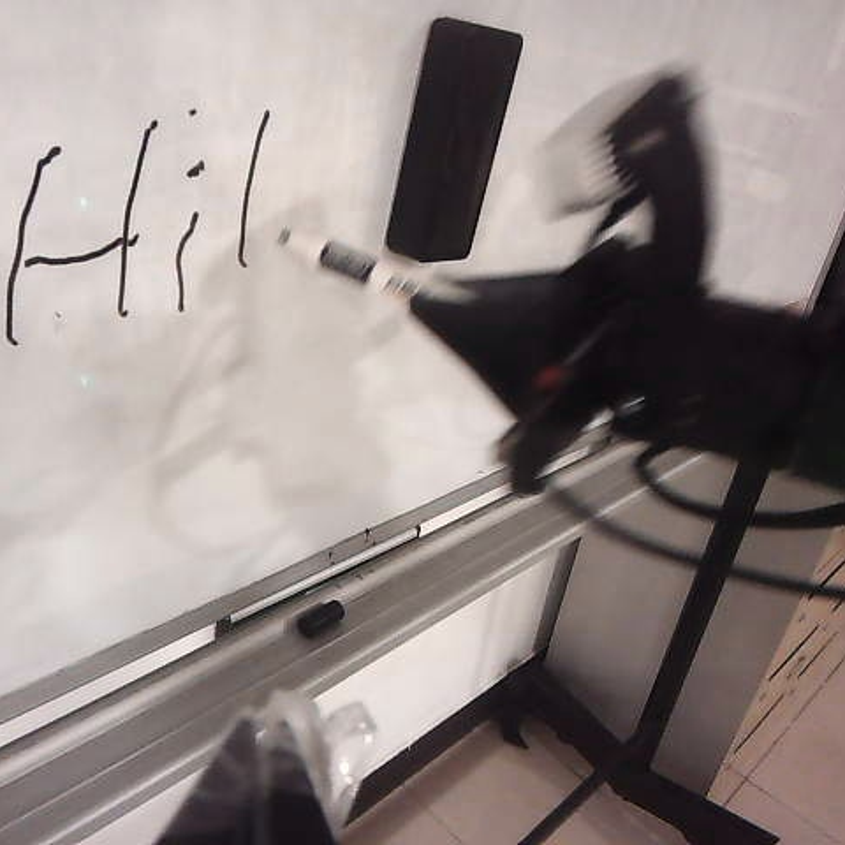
Along the gripper's own up/down axis, how far is the black eraser at (456, 139) from the gripper's pointing line?
=> Jog 0.004m up.
Would the gripper have to move left or right to meet the black eraser at (456, 139)?
=> My answer: right.
